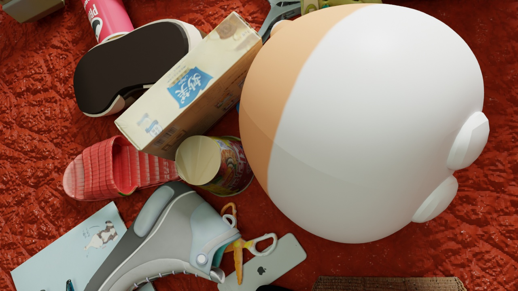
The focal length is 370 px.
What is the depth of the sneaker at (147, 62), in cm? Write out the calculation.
Edges: (83, 113), (184, 21)
Physical span across the line of sight ~ 22.7 cm
Span in the image = sqrt((184 - 83)**2 + (113 - 21)**2) = 137 px
Distance = focal length * physical span / span in the image = 370 * 22.7 / 137 = 61.3 cm
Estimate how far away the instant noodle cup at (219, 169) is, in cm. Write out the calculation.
Edges: (175, 165), (250, 166)
Physical span across the line of sight ~ 11.0 cm
Span in the image = sqrt((250 - 175)**2 + (166 - 165)**2) = 75 px
Distance = focal length * physical span / span in the image = 370 * 11.0 / 75 = 54.3 cm
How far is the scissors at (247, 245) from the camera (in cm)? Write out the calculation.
Edges: (222, 207), (270, 253)
Physical span across the line of sight ~ 10.2 cm
Span in the image = sqrt((270 - 222)**2 + (253 - 207)**2) = 66 px
Distance = focal length * physical span / span in the image = 370 * 10.2 / 66 = 57.2 cm
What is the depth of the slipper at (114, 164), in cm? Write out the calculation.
Edges: (67, 194), (174, 161)
Physical span across the line of sight ~ 18.6 cm
Span in the image = sqrt((174 - 67)**2 + (194 - 161)**2) = 112 px
Distance = focal length * physical span / span in the image = 370 * 18.6 / 112 = 61.4 cm
